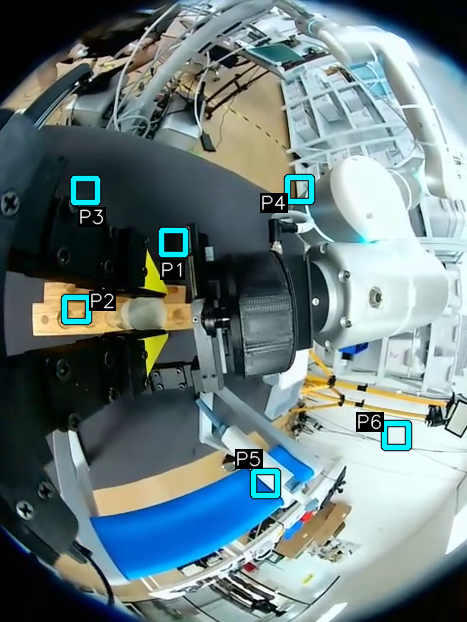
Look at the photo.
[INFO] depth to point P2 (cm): 17.3
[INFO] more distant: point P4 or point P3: point P4
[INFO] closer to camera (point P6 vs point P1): point P1
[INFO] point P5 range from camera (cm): 17.6
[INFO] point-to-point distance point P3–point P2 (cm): 21.0
